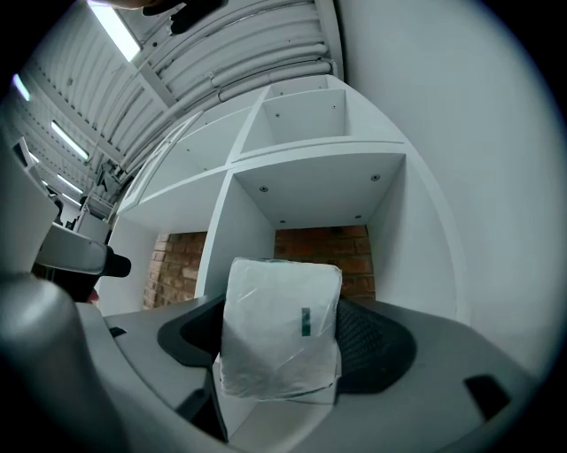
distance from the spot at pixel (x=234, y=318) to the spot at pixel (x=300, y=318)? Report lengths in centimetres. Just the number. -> 3.6
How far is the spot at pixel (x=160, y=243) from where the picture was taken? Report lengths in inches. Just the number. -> 25.4
